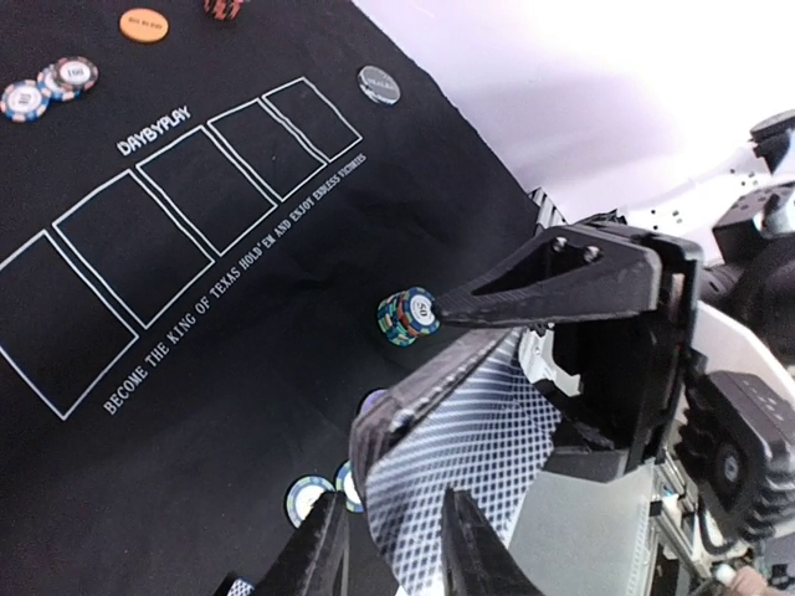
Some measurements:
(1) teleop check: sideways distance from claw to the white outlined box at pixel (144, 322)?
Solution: Left by 15.5 cm.
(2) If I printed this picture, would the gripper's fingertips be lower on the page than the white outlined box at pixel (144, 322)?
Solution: Yes.
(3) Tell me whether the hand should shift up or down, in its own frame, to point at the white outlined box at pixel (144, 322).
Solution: Down.
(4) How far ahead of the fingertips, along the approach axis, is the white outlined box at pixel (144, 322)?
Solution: 13.7 cm.
